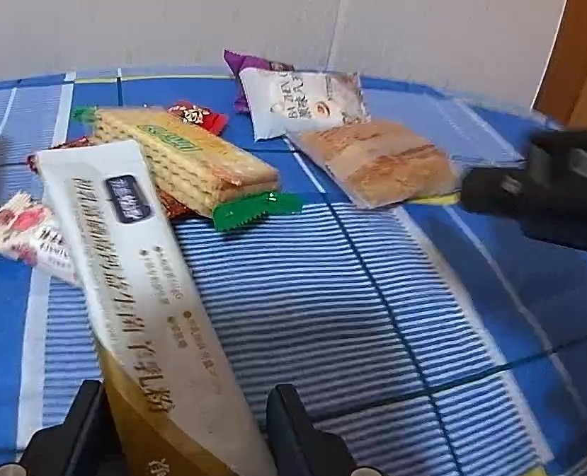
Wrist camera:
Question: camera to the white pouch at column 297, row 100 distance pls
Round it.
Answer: 10 inches.

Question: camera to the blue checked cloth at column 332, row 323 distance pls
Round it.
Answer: 6 inches.

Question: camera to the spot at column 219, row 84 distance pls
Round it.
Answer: 12 inches.

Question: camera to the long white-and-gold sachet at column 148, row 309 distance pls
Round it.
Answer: 5 inches.

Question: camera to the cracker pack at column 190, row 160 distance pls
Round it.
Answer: 7 inches.

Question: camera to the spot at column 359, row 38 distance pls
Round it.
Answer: 16 inches.

